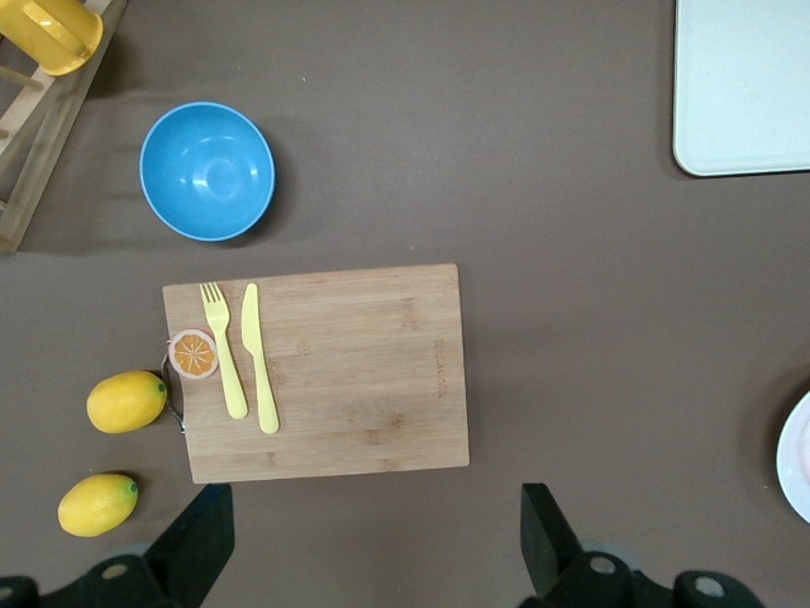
**Quick one: is the orange at pixel x=193, y=348 under 1 inch wide?**
no

**what is distance between the plate at pixel x=791, y=446 and the orange at pixel x=193, y=348
Use inches. Just the number.**
27.3

